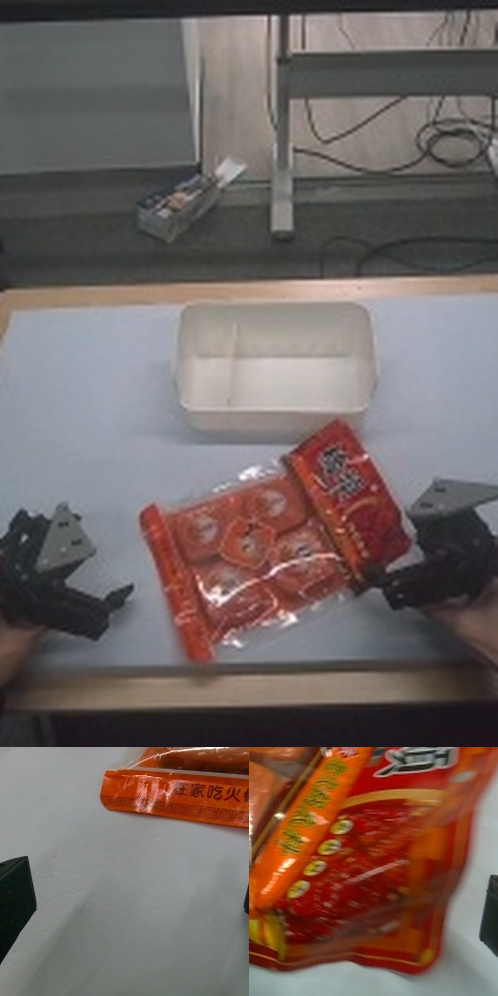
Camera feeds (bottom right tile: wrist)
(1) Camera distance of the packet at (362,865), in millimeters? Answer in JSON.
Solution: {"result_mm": 97}
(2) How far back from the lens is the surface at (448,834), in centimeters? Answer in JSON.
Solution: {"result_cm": 9.0}
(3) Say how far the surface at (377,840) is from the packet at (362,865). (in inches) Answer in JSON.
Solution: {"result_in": 0.5}
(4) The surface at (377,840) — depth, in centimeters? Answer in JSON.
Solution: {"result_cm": 10.5}
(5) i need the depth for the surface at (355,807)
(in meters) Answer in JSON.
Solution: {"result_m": 0.126}
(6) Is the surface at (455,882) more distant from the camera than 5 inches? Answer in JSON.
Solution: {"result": false}
